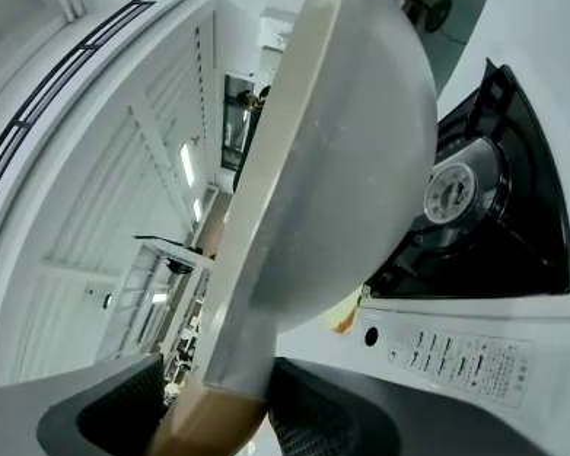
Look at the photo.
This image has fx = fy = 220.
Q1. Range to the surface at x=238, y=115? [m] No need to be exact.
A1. around 4.3 metres

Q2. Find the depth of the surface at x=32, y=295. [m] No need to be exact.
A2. around 1.1 metres

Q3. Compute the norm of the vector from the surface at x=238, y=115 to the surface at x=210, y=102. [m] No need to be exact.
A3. around 0.6 metres

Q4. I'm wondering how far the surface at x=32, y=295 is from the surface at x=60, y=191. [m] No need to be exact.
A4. around 1.1 metres

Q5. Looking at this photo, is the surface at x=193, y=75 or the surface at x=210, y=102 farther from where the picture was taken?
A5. the surface at x=210, y=102

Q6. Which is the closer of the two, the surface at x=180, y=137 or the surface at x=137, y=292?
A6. the surface at x=137, y=292

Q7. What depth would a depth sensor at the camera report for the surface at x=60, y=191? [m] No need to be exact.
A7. around 1.1 metres

